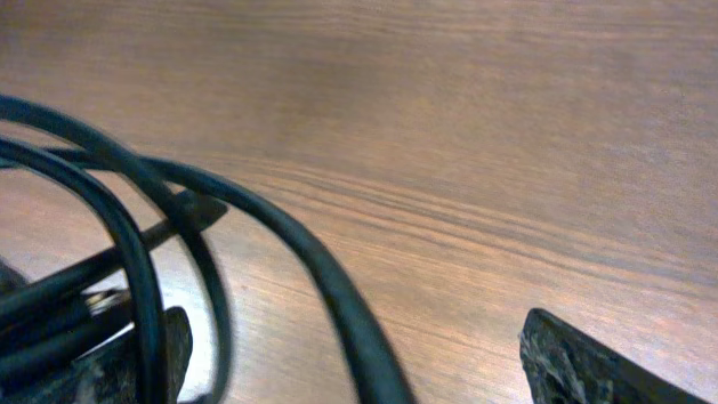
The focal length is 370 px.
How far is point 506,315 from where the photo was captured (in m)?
0.272

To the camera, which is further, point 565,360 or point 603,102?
point 603,102

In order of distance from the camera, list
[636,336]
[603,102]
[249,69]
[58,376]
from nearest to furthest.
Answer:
[58,376] < [636,336] < [603,102] < [249,69]

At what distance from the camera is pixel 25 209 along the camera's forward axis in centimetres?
42.3

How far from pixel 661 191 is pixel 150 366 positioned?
1.027 ft

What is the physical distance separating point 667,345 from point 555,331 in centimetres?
23.7

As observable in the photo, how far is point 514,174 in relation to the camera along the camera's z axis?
0.284 meters

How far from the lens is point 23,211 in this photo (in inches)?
16.64

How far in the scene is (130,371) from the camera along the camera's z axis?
0.234 ft

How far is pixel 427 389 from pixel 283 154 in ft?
0.752

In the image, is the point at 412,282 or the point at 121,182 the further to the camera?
the point at 121,182

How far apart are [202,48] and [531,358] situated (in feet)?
1.348

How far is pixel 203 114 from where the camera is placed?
0.371 metres

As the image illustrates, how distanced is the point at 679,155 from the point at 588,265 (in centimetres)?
9.8

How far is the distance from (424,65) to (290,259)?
203 mm

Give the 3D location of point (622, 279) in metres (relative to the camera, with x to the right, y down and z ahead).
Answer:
(0.182, 0.053, 0.255)

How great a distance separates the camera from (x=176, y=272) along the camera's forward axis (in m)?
0.355

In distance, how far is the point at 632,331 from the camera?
0.250 m

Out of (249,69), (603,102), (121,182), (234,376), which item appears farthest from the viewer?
(121,182)

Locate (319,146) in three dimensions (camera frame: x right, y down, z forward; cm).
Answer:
(-3.6, -5.0, 33.2)

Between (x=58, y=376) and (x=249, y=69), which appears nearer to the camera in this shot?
(x=58, y=376)

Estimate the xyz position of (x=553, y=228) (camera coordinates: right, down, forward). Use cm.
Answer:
(14.2, 2.0, 27.1)

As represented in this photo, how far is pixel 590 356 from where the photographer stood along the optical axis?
7.0 centimetres
